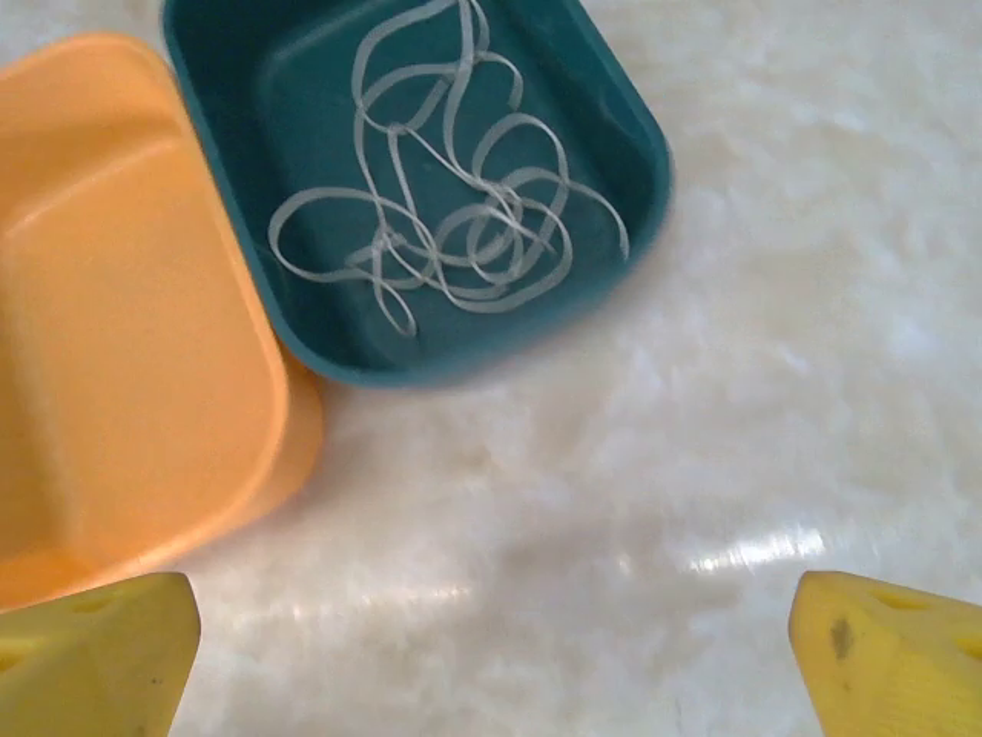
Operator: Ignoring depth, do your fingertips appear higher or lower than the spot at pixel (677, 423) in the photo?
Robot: lower
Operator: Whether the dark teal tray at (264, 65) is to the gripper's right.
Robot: no
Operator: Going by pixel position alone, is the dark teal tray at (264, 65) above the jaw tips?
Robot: yes
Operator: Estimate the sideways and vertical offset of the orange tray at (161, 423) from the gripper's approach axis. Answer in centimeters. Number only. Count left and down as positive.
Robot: [16.2, 7.7]
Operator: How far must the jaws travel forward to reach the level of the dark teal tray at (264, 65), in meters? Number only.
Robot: 0.300
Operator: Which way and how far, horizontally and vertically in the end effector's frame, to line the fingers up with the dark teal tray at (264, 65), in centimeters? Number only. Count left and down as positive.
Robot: [12.3, -8.3]
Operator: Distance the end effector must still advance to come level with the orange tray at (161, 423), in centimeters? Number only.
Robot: 18.8
